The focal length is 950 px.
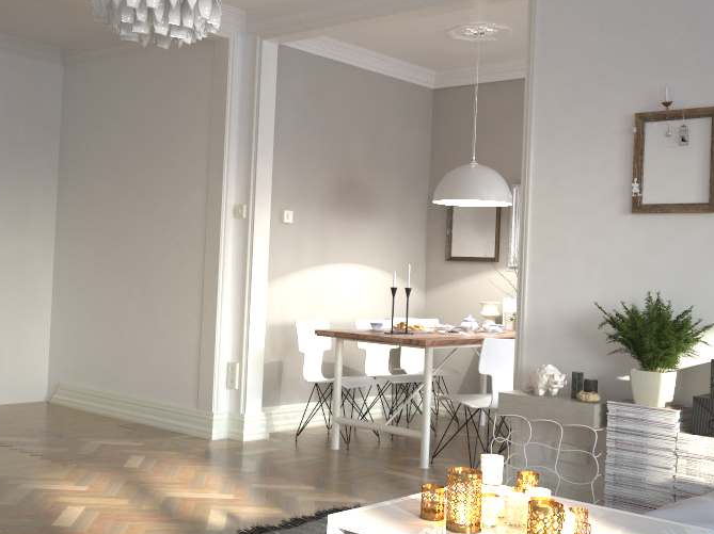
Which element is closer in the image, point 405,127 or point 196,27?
point 196,27

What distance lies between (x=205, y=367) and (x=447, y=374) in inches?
75.3

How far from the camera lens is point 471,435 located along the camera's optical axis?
6.78 m

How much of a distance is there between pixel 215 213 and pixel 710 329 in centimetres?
319

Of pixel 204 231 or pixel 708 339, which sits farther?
pixel 204 231

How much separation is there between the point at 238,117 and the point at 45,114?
6.56ft

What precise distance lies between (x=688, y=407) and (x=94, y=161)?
15.4 feet

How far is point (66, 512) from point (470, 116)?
4.71 m

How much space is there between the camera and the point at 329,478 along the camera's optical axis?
512cm

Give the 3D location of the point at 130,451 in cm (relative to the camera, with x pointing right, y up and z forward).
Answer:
(-134, -109, 555)

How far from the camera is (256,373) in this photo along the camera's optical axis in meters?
6.18

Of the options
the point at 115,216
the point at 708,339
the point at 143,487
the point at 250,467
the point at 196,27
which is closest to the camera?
the point at 196,27

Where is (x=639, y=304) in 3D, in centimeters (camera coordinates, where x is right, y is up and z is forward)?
(130, -17, 445)

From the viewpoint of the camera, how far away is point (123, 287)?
22.3 ft

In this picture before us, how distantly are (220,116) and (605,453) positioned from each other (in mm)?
3222

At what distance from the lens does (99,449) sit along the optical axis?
5561 millimetres

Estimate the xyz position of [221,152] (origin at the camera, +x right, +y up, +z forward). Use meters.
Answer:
(-0.89, 0.75, 6.14)

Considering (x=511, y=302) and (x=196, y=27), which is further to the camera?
(x=511, y=302)

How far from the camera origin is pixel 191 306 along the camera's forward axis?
6293 millimetres

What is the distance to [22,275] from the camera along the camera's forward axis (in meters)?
7.19

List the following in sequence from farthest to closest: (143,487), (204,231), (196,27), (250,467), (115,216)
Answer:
(115,216)
(204,231)
(250,467)
(143,487)
(196,27)

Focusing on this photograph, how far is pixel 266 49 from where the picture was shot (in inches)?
243

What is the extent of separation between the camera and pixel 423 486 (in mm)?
2405
